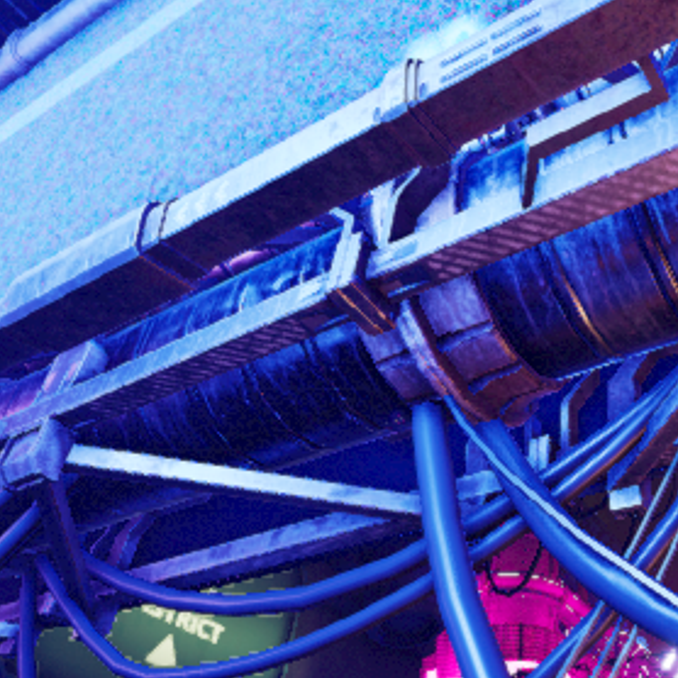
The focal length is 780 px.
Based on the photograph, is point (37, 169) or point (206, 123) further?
point (37, 169)

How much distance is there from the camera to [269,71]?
3930 mm

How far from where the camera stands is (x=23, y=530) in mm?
5897

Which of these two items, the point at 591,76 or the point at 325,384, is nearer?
the point at 591,76

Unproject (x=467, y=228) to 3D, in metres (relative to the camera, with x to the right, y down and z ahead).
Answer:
(0.58, -0.49, 3.44)

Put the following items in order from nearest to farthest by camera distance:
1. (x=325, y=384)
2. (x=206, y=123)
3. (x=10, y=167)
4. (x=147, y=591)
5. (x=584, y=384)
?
(x=206, y=123) < (x=325, y=384) < (x=584, y=384) < (x=10, y=167) < (x=147, y=591)

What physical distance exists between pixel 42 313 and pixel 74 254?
0.32 metres

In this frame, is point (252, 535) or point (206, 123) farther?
point (252, 535)

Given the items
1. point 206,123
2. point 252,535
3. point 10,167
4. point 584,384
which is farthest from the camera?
point 252,535

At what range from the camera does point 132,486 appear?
5.91 meters

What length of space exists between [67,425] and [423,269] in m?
2.67

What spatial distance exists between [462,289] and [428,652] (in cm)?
2595

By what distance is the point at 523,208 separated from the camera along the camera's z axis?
10.6 ft

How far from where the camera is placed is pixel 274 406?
4.96 m

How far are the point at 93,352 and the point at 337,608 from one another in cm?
2110

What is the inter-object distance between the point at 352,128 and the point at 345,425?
2.38 m

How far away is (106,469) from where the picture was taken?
508cm

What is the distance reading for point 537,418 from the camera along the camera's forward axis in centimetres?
576

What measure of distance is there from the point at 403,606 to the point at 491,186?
239 cm

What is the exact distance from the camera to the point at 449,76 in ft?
8.81

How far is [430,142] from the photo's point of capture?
284 cm

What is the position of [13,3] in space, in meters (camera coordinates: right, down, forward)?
(-15.09, -16.14, 43.02)

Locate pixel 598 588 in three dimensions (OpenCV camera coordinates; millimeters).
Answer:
(1157, 1117, 3267)
